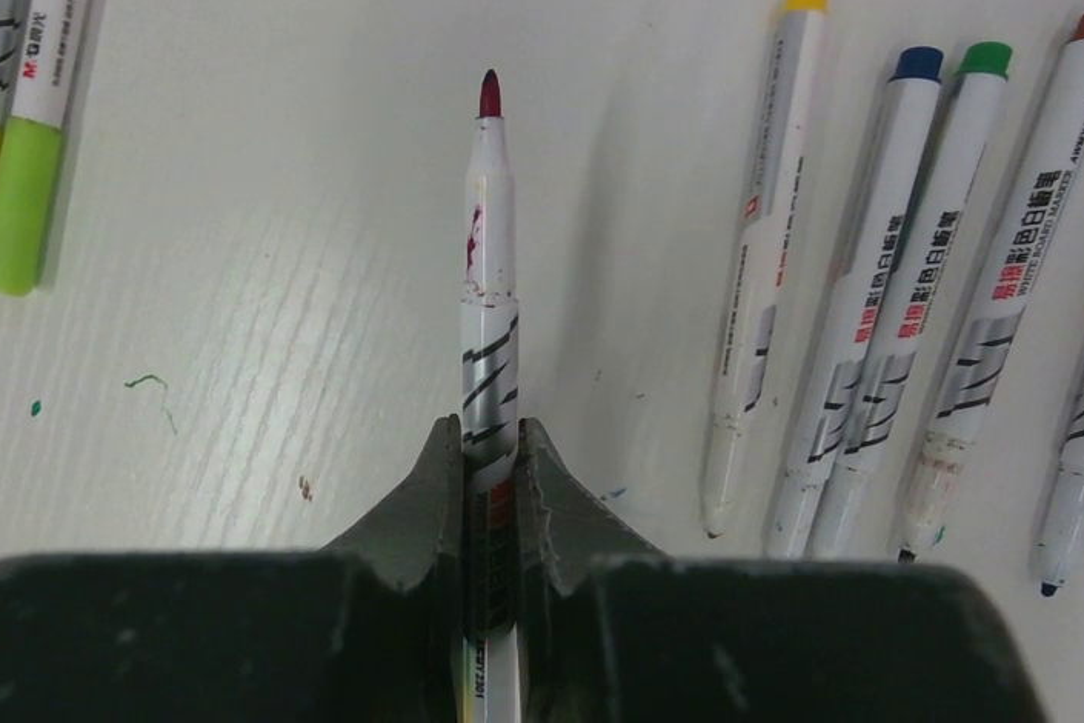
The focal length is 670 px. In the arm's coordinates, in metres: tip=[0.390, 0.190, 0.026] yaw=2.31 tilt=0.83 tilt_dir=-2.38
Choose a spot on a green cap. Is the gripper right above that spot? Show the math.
Green cap: pixel (986, 60)
Going straight down, the gripper lands at: (496, 420)
Gap right in the image ≈ 0.109 m
Gap up in the image ≈ 0.083 m
Image right, in the arm's axes = (cos(yaw), sin(yaw)) = (cos(2.31), sin(2.31)) = (-0.674, 0.739)
Image up, in the arm's axes = (-sin(yaw), cos(yaw)) = (-0.739, -0.674)
Move = gap right · image right + gap up · image up = 0.109 · (-0.674, 0.739) + 0.083 · (-0.739, -0.674) = (-0.135, 0.025) m
Goal = tip + move = (0.390, 0.190) + (-0.135, 0.025) = (0.255, 0.215) m
Length of the move = √((-0.135)² + 0.025²) = 0.137 m
Lined up (within 0.02 m)? 0.137 ≥ 0.02, so no
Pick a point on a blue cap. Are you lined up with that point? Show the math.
Blue cap: pixel (923, 57)
Going straight down, the gripper lands at: (496, 420)
Gap right in the image ≈ 0.096 m
Gap up in the image ≈ 0.083 m
Image right, in the arm's axes = (cos(yaw), sin(yaw)) = (cos(2.31), sin(2.31)) = (-0.674, 0.739)
Image up, in the arm's axes = (-sin(yaw), cos(yaw)) = (-0.739, -0.674)
Move = gap right · image right + gap up · image up = 0.096 · (-0.674, 0.739) + 0.083 · (-0.739, -0.674) = (-0.126, 0.015) m
Goal = tip + move = (0.390, 0.190) + (-0.126, 0.015) = (0.264, 0.205) m
Length of the move = √((-0.126)² + 0.015²) = 0.127 m
Lined up (within 0.02 m)? 0.127 ≥ 0.02, so no
